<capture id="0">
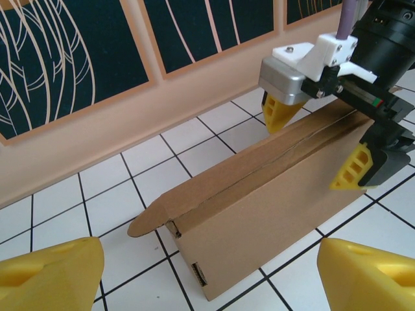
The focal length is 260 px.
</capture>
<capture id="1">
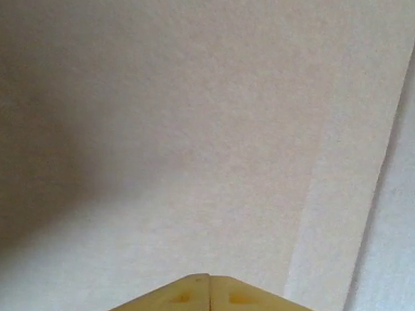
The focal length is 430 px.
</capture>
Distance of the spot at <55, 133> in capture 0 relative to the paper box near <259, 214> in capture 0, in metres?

0.476 m

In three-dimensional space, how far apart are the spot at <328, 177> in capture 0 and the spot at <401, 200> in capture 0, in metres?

0.160 m

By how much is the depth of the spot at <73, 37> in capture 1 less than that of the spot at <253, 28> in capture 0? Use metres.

0.512 m

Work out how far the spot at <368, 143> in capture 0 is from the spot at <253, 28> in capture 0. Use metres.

0.521 m

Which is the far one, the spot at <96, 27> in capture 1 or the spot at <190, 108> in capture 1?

The spot at <190, 108> in capture 1

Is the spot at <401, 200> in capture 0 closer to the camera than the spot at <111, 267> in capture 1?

No

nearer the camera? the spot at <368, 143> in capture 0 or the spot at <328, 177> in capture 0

The spot at <368, 143> in capture 0

